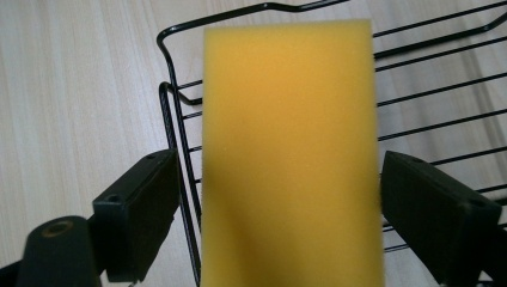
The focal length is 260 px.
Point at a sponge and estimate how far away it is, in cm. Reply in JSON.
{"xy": [289, 148], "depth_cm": 10.3}
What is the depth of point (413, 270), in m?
0.15
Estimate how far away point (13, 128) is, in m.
0.19
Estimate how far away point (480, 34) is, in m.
0.16
